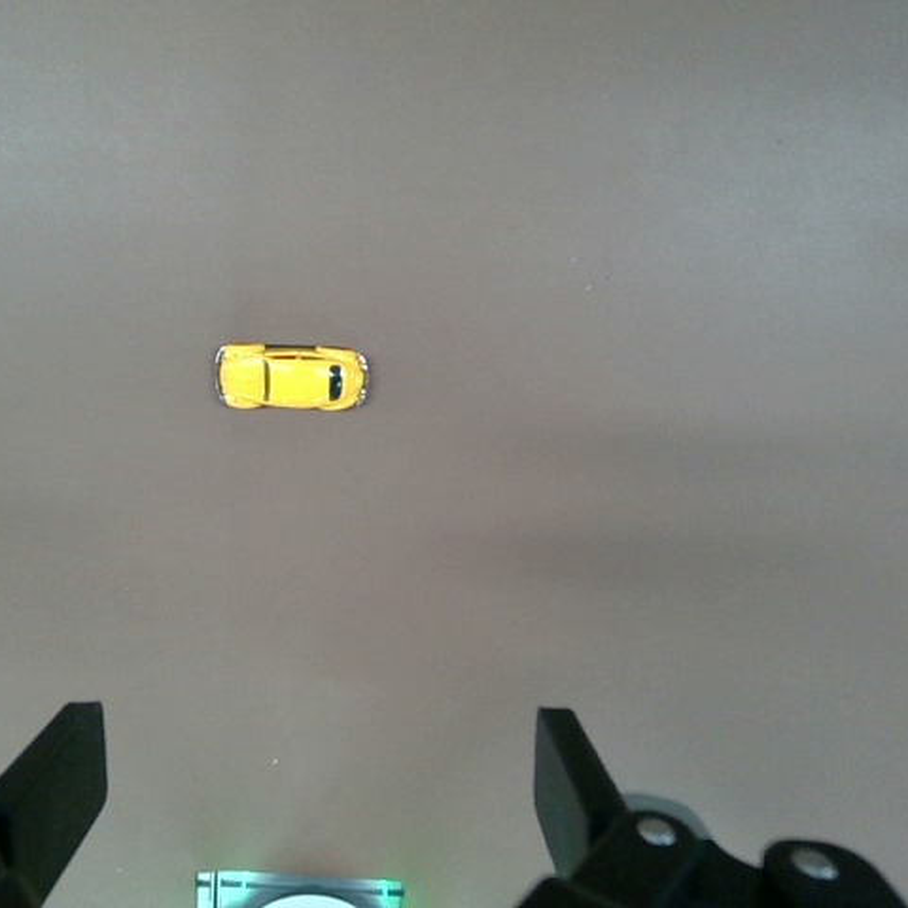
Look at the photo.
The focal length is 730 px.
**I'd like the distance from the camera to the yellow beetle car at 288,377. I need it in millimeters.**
Around 521 mm.

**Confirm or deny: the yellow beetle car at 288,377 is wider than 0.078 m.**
No.

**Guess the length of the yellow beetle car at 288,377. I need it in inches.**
Around 4.4 in.

